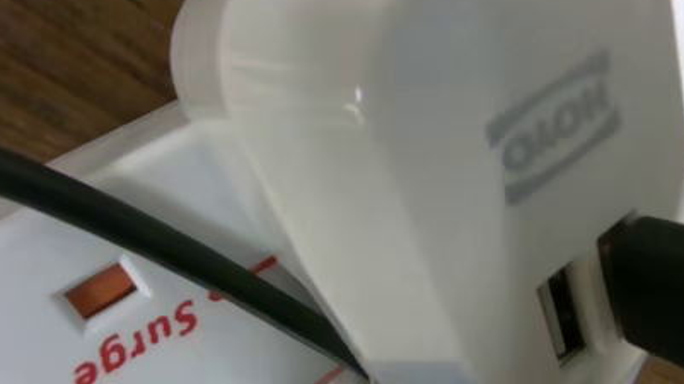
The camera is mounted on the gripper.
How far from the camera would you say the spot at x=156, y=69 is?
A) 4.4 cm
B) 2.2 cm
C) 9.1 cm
C
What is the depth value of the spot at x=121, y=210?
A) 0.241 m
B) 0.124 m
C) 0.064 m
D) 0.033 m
C
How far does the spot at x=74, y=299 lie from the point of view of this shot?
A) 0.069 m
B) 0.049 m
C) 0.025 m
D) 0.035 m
A
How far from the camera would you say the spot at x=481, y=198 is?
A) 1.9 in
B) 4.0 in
A
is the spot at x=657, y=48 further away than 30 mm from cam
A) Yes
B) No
A
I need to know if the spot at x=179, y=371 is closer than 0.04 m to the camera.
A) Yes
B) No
B
